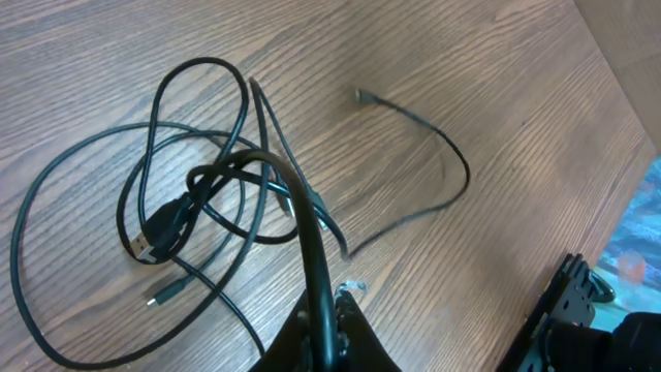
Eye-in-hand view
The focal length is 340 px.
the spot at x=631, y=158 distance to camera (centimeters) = 66.0
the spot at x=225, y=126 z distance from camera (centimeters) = 33.0
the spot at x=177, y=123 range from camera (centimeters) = 31.0
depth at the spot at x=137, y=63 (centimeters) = 30.5
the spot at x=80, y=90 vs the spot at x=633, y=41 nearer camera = spot at x=80, y=90
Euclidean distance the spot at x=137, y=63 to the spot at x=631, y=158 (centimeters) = 85.2
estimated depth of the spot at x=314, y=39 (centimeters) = 39.0
